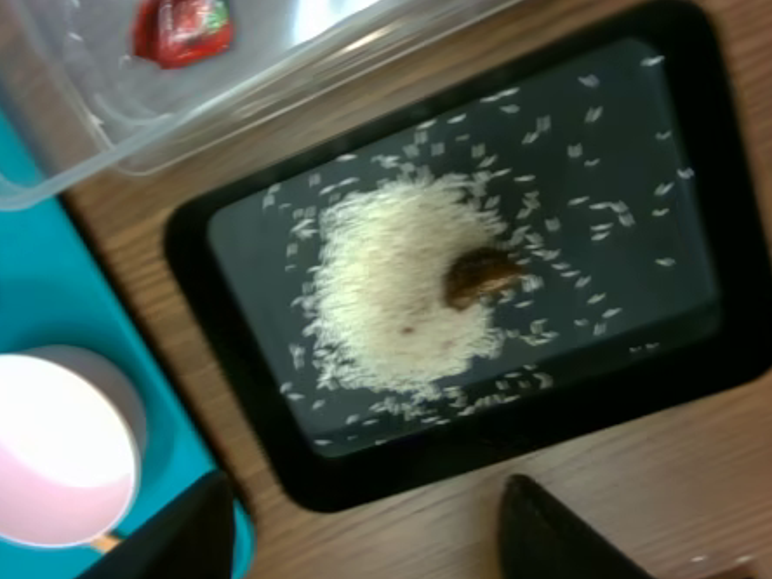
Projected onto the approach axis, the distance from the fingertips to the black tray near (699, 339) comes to 20 centimetres.
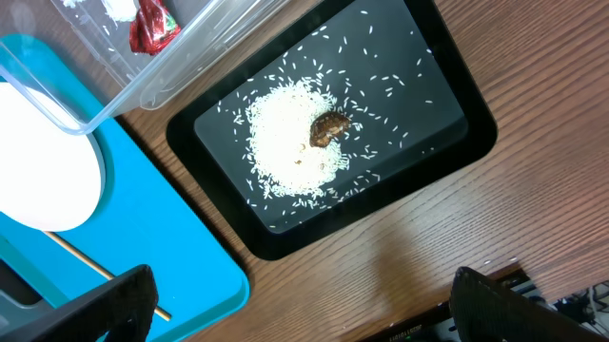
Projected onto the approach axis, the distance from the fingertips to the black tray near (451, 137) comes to 22 centimetres.
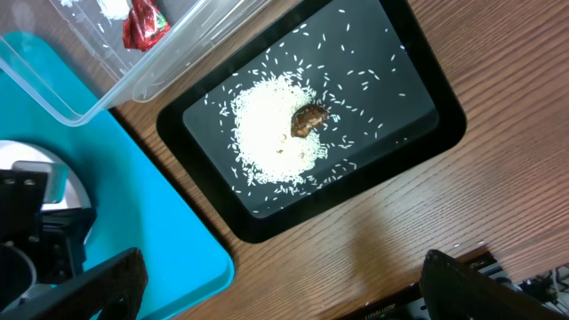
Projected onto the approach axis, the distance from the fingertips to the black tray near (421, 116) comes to 22 centimetres.
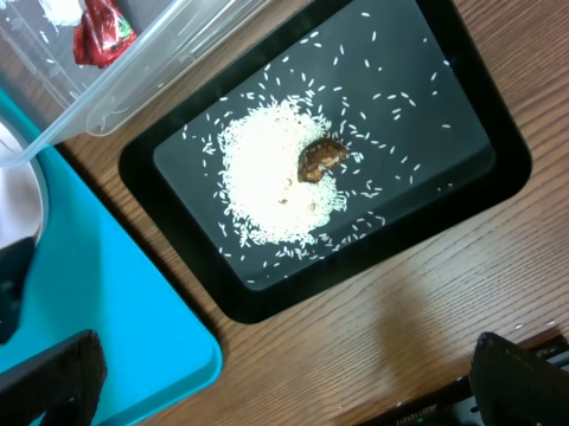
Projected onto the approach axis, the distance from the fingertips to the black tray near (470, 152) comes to 22 centimetres.
